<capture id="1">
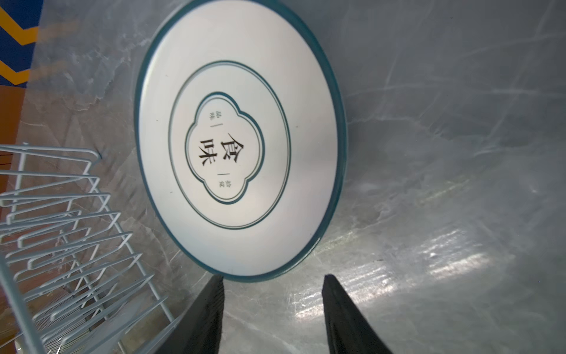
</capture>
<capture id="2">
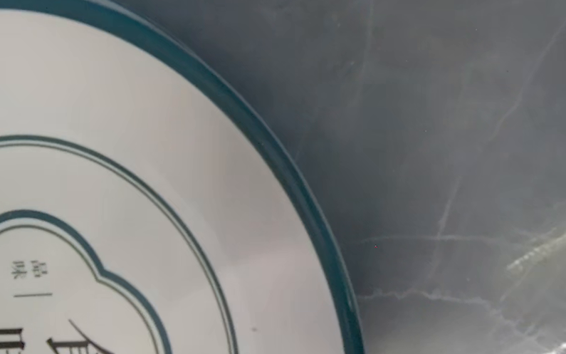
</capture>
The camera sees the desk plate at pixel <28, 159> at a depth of 133 millimeters.
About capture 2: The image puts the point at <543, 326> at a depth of 126 millimeters.
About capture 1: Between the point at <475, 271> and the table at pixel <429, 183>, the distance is 52 millimeters.
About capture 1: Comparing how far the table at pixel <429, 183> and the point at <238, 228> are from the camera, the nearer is the table at pixel <429, 183>.
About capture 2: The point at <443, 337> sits 133 millimeters from the camera.
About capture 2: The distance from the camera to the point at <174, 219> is 124 millimeters.
